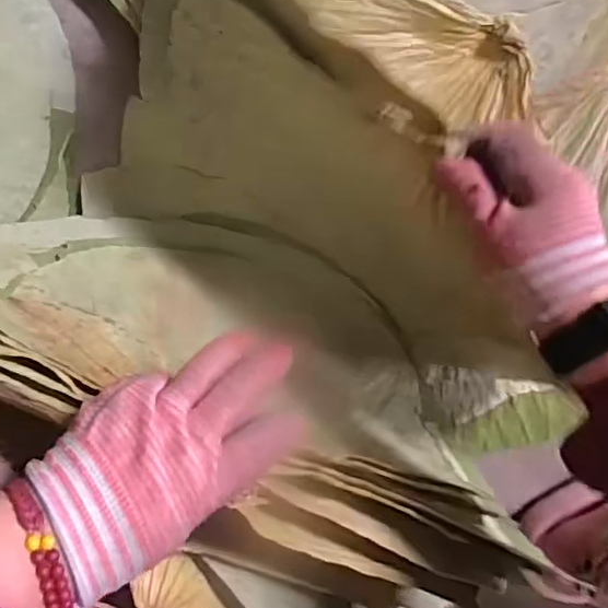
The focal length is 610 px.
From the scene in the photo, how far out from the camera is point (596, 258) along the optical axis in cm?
36.5

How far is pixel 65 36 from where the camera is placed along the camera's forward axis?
1.832ft

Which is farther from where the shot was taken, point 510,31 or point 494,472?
point 494,472

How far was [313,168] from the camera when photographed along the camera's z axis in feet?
1.812

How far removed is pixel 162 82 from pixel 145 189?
0.105 meters

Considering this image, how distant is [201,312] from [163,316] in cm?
4.1

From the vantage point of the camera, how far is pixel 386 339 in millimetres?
594

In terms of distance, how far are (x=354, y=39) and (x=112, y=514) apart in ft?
1.327

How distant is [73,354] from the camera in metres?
0.376

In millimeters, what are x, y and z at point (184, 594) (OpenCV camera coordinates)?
(-87, 193, 429)

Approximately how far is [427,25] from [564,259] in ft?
0.775

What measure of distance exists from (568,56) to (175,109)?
0.315m

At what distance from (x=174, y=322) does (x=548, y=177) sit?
0.882 feet

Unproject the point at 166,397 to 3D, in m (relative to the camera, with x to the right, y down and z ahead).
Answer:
(-0.073, 0.047, 0.312)

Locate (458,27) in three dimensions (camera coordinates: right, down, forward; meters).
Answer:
(0.113, -0.217, 0.491)

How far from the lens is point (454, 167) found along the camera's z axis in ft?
1.227

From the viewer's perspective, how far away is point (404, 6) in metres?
0.480

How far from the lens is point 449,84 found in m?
0.518

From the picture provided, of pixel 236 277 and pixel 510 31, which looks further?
pixel 236 277

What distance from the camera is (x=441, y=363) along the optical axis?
1.990 ft
